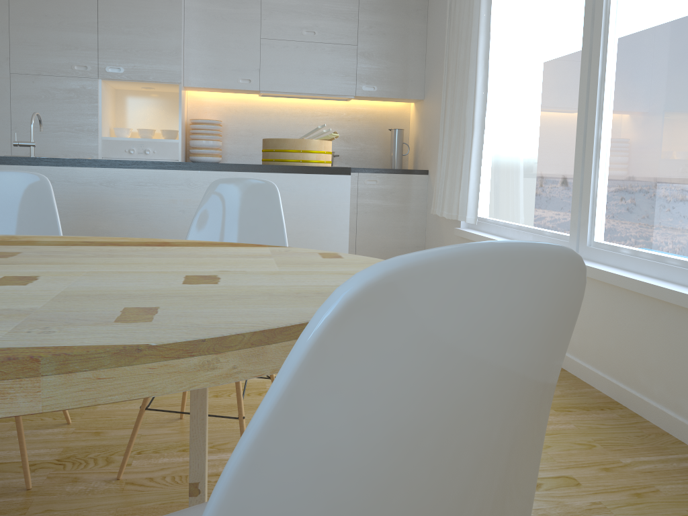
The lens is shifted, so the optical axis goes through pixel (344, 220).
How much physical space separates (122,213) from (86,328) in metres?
2.17

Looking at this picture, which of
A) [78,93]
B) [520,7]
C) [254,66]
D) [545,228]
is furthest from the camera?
[254,66]

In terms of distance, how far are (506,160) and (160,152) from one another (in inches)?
101

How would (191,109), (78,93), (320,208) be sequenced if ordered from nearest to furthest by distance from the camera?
1. (320,208)
2. (78,93)
3. (191,109)

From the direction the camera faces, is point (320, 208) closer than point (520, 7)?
Yes

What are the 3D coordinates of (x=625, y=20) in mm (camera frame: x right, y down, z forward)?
(1256, -893, 2655)

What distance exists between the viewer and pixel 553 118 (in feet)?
10.6

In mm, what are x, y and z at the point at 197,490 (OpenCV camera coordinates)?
(-297, 546, 1205)

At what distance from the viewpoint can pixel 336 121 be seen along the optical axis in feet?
17.6

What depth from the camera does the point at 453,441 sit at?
43cm

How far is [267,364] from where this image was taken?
82 cm

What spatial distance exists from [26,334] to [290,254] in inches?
30.9

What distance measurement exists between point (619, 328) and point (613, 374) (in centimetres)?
21

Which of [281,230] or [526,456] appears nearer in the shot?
[526,456]

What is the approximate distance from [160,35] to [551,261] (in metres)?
4.54

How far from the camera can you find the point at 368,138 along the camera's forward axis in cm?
545

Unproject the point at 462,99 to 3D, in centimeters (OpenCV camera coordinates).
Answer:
(80, -82, 403)

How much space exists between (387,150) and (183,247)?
13.4ft

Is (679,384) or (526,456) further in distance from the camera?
(679,384)

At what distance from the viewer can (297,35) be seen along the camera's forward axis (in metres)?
4.86

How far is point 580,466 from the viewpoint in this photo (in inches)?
76.5

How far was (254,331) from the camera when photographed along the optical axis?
31.5 inches

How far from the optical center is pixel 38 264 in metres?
1.24
